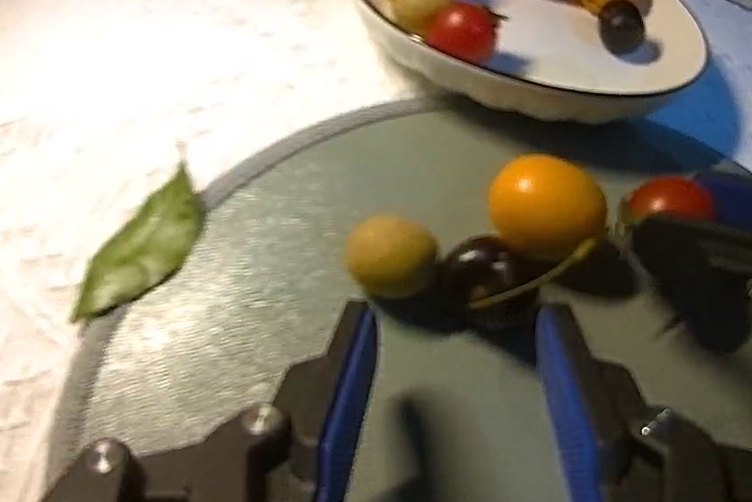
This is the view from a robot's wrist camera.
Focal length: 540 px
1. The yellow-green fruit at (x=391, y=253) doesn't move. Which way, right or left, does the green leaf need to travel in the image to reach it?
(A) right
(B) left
A
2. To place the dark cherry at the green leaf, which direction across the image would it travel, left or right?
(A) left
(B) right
A
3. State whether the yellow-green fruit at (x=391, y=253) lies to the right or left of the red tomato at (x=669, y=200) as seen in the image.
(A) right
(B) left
B
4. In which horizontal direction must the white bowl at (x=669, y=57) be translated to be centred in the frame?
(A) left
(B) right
A
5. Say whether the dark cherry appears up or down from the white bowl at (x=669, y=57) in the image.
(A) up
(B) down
B
